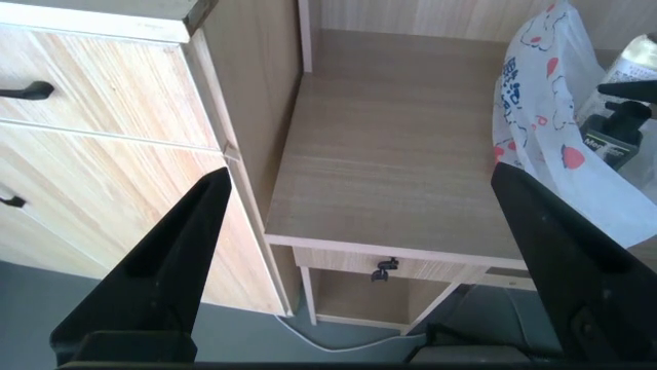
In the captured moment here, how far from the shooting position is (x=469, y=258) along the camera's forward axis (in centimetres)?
42.1

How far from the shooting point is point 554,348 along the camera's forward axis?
3.266 feet

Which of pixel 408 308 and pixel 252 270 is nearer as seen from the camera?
pixel 252 270

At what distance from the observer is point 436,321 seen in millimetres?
1043

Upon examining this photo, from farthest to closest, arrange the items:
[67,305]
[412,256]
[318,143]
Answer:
[67,305], [318,143], [412,256]

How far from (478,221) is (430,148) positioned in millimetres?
131

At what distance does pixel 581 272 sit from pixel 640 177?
20.39 inches

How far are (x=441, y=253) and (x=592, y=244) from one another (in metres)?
0.35

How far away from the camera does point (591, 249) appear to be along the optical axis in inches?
3.35

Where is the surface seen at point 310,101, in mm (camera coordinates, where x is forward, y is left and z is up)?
(565, 23, 150)

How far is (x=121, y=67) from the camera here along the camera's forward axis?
29.0 cm

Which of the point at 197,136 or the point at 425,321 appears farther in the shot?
the point at 425,321

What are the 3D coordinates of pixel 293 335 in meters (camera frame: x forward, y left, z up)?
(1.014, 0.092, -0.423)

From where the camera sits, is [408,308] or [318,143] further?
[408,308]

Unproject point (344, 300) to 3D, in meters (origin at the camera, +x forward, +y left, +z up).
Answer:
(0.964, -0.057, -0.305)

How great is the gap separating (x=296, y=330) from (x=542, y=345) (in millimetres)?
726

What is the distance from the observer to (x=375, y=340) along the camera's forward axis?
1.01 meters

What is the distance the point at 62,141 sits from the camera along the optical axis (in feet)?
1.32

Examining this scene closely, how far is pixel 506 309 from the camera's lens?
105.5 centimetres

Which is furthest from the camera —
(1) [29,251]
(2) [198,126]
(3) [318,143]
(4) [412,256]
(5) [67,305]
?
(5) [67,305]

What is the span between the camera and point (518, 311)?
1.05 m

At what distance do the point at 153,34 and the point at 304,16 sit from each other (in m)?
0.32

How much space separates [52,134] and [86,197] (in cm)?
15.9
